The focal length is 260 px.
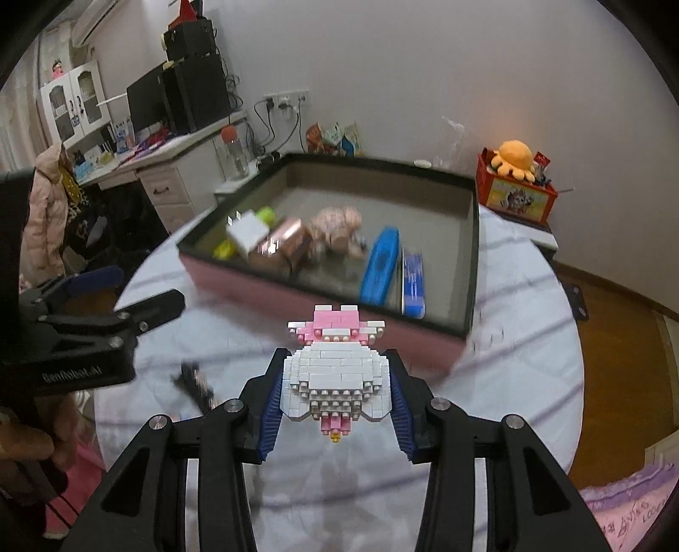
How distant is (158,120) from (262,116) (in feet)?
2.332

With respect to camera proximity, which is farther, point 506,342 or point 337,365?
point 506,342

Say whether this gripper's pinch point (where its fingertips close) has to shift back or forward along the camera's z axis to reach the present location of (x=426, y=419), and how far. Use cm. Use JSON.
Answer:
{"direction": "back", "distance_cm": 5.9}

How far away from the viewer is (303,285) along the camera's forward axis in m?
0.188

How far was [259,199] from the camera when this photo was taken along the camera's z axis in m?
0.343

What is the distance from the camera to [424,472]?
139 millimetres

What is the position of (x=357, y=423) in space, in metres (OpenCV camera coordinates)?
(0.016, 0.094, 0.169)

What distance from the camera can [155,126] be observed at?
1.150 meters

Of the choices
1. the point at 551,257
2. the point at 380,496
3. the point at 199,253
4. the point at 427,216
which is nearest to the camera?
the point at 380,496

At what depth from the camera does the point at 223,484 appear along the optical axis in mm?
44

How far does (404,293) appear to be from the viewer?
0.719 feet

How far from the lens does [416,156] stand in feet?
3.348

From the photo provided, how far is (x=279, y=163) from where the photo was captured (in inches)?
13.90

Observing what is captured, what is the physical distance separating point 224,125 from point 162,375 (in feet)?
3.997

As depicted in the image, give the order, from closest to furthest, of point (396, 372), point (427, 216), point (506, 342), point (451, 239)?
point (396, 372) → point (506, 342) → point (451, 239) → point (427, 216)

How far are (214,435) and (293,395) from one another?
0.124 feet

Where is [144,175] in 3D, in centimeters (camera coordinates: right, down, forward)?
(-86.5, -52.7, 86.9)

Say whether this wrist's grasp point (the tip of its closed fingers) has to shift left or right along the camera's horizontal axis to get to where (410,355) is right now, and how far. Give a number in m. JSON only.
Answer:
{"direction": "right", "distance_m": 0.057}

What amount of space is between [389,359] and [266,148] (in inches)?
55.99

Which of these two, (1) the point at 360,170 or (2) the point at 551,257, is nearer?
(1) the point at 360,170

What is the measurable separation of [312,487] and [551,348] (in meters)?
0.236

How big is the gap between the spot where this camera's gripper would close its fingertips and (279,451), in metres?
0.092

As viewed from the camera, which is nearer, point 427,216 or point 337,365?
point 337,365

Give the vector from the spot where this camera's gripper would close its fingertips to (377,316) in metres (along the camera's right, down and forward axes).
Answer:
(0.028, -0.020, 0.044)

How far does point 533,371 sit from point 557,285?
129 millimetres

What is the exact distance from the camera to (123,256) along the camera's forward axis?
134.9 cm

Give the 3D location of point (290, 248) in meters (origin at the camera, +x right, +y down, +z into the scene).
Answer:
(-0.042, -0.040, 0.242)
